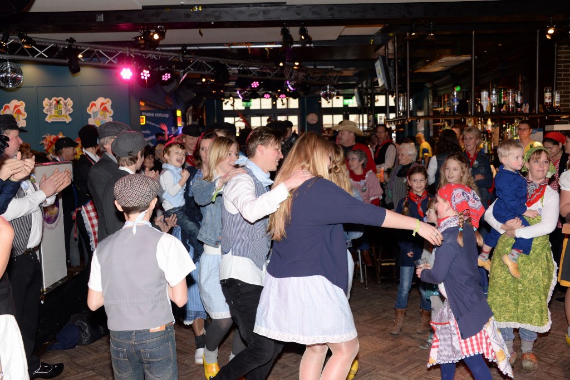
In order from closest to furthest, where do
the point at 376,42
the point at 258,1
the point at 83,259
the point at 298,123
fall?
the point at 258,1
the point at 83,259
the point at 376,42
the point at 298,123

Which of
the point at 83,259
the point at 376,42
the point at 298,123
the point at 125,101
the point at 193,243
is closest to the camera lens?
the point at 193,243

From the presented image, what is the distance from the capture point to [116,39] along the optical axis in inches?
339

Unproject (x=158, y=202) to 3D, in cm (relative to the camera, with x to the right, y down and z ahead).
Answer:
(-112, 11, 453)

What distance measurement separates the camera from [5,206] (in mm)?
2766

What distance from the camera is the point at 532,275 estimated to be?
3.53m

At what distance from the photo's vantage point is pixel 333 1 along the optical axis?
5578 millimetres

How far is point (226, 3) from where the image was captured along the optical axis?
564 cm

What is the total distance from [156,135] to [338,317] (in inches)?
468

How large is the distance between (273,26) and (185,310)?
4.40 metres

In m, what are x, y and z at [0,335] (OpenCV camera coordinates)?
(-1.12, 0.57, 2.02)

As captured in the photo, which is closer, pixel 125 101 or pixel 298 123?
pixel 125 101

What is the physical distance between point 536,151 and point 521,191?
0.44 m

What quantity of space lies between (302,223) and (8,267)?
1928 mm

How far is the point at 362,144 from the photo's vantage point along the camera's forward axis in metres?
6.41

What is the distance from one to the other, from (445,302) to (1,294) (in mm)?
2337

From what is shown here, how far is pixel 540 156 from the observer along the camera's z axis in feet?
12.0

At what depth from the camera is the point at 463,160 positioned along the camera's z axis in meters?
3.87

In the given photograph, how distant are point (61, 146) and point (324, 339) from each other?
5780 millimetres

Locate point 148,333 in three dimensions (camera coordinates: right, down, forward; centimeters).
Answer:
(-61, 65, 230)

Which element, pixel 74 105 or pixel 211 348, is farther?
pixel 74 105

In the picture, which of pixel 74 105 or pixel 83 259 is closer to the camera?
pixel 83 259

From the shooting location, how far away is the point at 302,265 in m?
2.52
